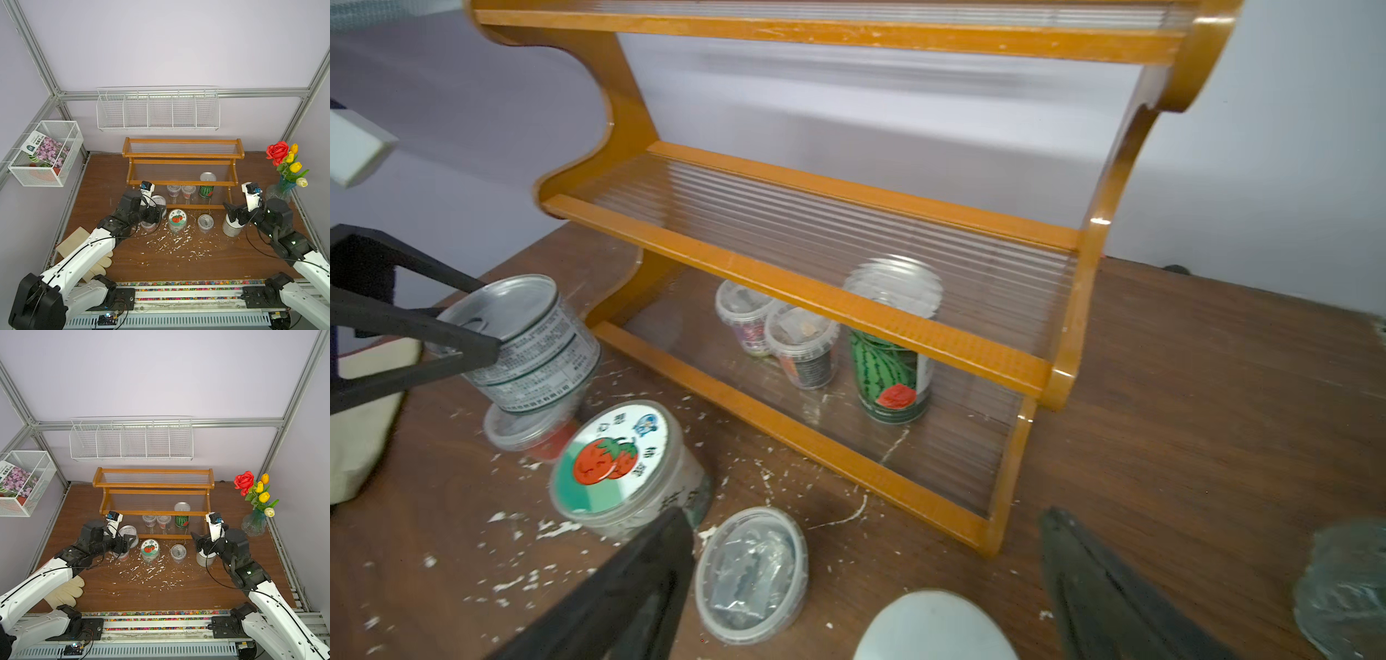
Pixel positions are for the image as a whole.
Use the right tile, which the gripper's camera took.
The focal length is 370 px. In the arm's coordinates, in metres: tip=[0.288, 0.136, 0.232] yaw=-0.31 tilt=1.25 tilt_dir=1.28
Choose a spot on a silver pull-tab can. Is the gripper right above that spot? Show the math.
Silver pull-tab can: pixel (523, 342)
Where the gripper would land: (877, 622)
Offset right in the image ≈ -0.218 m
Offset up in the image ≈ 0.122 m
Image right, in the arm's axes = (cos(yaw), sin(yaw)) = (cos(-0.31), sin(-0.31)) = (0.952, -0.305)
Image up, in the arm's axes = (-sin(yaw), cos(yaw)) = (0.305, 0.952)
Move = offset right * image right + offset up * image up = -0.218 * (0.952, -0.305) + 0.122 * (0.305, 0.952) = (-0.170, 0.183) m
Goal = tip + move = (0.288, 0.136) + (-0.170, 0.183) = (0.118, 0.319) m
Length of the move = sqrt((-0.170)^2 + 0.183^2) = 0.250 m
Lined up (within 0.02 m)? 0.250 >= 0.02, so no
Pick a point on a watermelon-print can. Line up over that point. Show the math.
Watermelon-print can: pixel (893, 366)
Where the gripper would land: (877, 622)
Offset right in the image ≈ 0.018 m
Offset up in the image ≈ 0.145 m
Image right, in the arm's axes = (cos(yaw), sin(yaw)) = (cos(-0.31), sin(-0.31)) = (0.952, -0.305)
Image up, in the arm's axes = (-sin(yaw), cos(yaw)) = (0.305, 0.952)
Move = offset right * image right + offset up * image up = 0.018 * (0.952, -0.305) + 0.145 * (0.305, 0.952) = (0.061, 0.133) m
Goal = tip + move = (0.288, 0.136) + (0.061, 0.133) = (0.349, 0.269) m
Length of the move = sqrt(0.061^2 + 0.133^2) = 0.146 m
Lined up before moving (within 0.02 m)? 0.146 >= 0.02, so no
